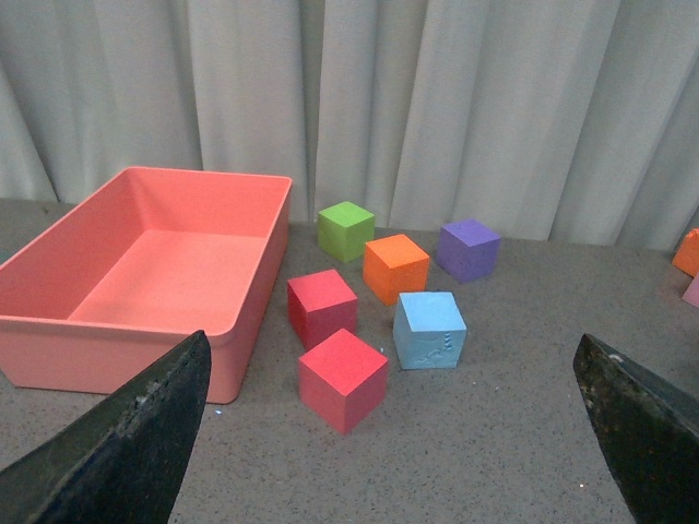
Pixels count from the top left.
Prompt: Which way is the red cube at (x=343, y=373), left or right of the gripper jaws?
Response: Left

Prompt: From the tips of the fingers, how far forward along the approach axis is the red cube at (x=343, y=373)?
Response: Approx. 0.202 m

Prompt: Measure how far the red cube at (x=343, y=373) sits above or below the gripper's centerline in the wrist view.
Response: Down by 0.201 m

